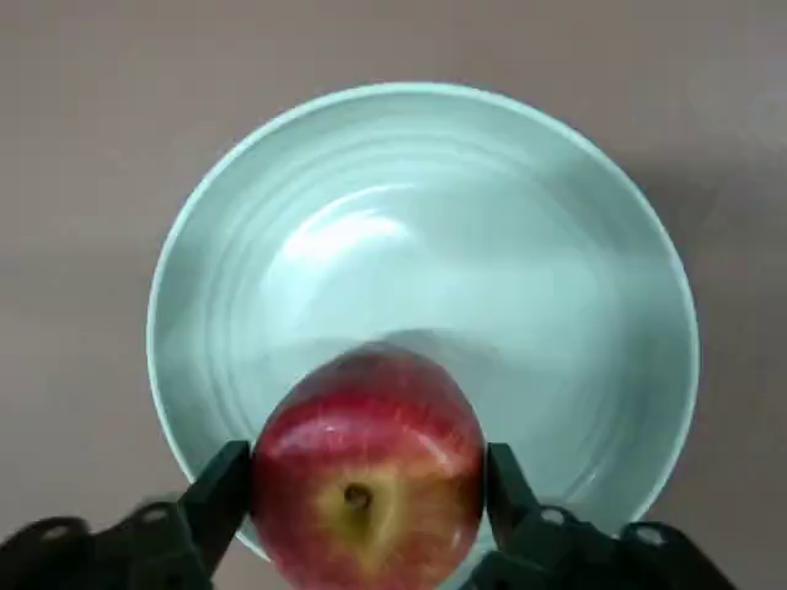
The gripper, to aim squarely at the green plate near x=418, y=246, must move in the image up.
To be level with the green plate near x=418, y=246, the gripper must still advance 4cm.
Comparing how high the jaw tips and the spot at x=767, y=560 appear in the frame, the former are higher.
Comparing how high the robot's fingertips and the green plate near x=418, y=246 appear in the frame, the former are lower.
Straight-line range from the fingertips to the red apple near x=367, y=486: 3cm.
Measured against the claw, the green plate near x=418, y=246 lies right.
